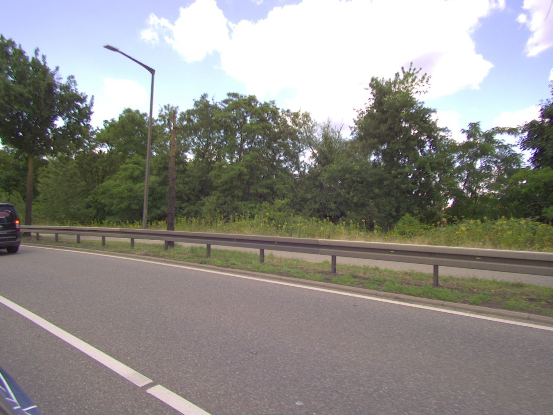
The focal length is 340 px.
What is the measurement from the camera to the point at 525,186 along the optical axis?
1706 cm

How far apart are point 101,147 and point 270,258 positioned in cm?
3971

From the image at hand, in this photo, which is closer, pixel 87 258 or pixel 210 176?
pixel 87 258

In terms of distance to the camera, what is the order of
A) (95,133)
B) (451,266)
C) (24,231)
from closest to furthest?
(451,266)
(24,231)
(95,133)

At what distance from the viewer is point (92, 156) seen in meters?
37.1

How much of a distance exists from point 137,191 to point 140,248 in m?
16.3

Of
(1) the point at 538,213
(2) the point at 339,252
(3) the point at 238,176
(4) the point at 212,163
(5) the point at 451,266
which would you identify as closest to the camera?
(5) the point at 451,266

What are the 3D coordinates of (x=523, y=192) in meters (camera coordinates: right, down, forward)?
(11.87, -0.68, 16.62)

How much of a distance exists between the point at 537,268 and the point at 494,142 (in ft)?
54.7

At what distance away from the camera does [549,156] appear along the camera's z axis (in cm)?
1790

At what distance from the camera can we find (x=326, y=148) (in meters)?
28.0

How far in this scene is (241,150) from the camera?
2778cm

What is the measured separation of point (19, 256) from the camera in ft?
39.0

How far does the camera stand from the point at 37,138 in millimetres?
18474

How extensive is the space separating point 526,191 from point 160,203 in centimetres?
2505

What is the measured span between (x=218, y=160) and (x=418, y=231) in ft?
64.9

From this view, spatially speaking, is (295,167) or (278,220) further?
(295,167)

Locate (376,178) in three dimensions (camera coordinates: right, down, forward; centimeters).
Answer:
(575, -159, 1988)

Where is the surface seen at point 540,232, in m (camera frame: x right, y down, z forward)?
(9.70, 0.89, 12.71)

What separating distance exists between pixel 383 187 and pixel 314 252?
14.1m

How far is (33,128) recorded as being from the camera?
17.6m

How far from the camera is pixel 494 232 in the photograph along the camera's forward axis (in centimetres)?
1413

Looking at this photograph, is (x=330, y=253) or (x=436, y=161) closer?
(x=330, y=253)
